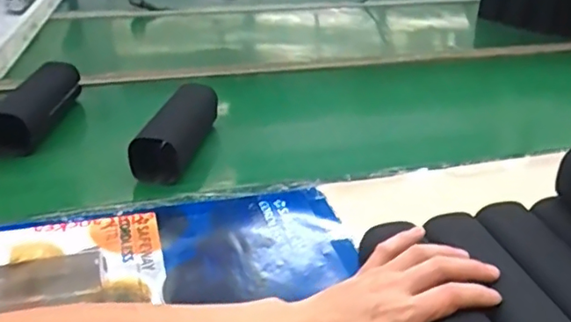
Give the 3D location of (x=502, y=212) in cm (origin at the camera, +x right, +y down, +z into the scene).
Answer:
(23.2, 5.5, 62.6)

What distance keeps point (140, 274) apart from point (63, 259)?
3.36 inches

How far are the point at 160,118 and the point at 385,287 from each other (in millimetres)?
461

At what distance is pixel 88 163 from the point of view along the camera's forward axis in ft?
2.76

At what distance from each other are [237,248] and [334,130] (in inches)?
12.58

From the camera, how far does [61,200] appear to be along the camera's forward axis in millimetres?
802

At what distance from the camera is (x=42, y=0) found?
60.53 inches

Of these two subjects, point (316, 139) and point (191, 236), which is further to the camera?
point (316, 139)

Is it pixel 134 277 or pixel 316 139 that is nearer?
pixel 134 277

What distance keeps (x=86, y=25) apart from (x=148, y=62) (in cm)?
27.8

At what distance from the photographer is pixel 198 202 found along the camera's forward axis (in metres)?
0.72

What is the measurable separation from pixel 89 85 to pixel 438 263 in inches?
30.44

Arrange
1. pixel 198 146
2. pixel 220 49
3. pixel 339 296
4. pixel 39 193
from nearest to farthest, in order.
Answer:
pixel 339 296 < pixel 39 193 < pixel 198 146 < pixel 220 49

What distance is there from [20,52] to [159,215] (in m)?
0.80

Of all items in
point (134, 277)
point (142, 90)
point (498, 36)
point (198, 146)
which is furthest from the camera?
point (498, 36)

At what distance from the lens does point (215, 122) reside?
943 millimetres

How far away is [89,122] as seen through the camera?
1.10 metres

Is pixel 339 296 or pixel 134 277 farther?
pixel 134 277

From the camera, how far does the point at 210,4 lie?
74.37 inches

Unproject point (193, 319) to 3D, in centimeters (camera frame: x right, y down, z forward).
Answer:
(-7.1, 12.2, 45.1)

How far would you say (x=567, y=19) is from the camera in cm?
147.5

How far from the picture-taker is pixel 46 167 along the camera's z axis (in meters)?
0.80

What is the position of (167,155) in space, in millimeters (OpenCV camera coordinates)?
(-165, -8, 818)
